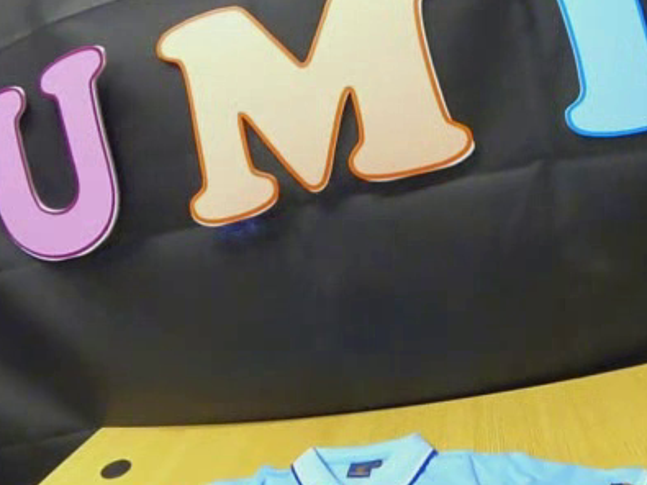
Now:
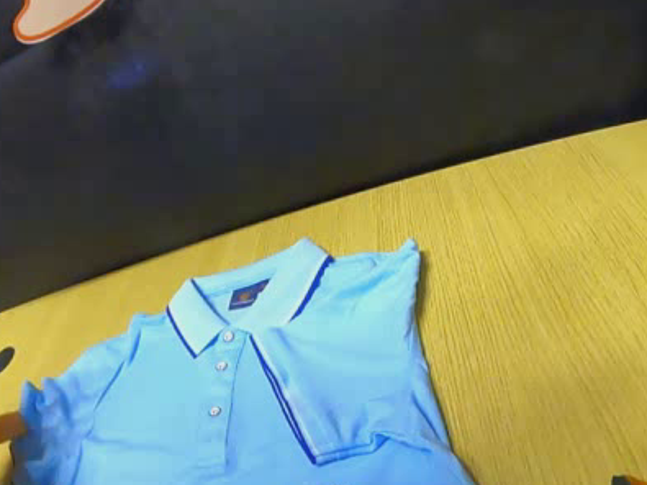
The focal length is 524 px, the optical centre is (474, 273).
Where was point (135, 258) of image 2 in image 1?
[258, 416]
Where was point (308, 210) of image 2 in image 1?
[416, 408]
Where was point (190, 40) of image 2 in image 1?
[339, 254]
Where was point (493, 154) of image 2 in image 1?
[574, 372]
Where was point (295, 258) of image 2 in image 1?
[406, 447]
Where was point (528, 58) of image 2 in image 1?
[609, 294]
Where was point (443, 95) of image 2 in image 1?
[538, 323]
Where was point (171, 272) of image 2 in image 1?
[292, 437]
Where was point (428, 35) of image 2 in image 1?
[531, 273]
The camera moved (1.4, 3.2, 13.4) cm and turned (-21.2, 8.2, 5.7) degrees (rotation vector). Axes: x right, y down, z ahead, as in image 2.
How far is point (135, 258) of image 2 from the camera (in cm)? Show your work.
Same point in image 1: (258, 416)
Lens distortion: too large to triangulate
Estimated depth ≈ 53.3 cm
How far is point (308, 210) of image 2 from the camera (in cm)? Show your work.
Same point in image 1: (416, 408)
Lens distortion: too large to triangulate
Estimated depth ≈ 55.5 cm
